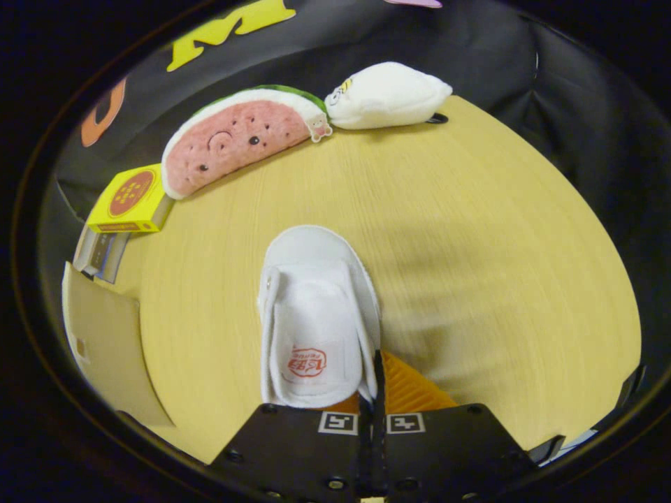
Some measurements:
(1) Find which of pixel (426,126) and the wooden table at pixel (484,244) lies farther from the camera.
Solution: pixel (426,126)
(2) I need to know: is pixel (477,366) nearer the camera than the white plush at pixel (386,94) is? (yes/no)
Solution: yes
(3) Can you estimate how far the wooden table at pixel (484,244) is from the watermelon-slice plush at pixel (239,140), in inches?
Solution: 14.0 in
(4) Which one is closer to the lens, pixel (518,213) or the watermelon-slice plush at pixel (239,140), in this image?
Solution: pixel (518,213)
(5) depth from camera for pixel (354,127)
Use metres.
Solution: 0.314 m
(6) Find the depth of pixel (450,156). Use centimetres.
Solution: 26.0 cm
